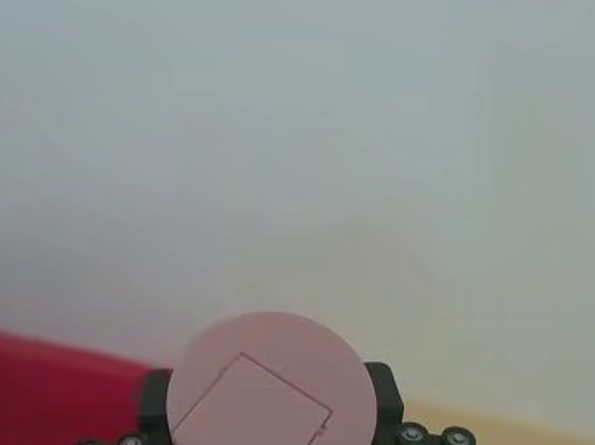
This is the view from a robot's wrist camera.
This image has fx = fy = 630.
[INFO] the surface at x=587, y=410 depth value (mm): 338
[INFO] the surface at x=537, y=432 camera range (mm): 346
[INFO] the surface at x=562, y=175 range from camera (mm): 282
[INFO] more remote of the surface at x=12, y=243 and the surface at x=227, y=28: surface at x=12, y=243
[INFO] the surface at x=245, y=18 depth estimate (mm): 275
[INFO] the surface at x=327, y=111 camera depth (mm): 287
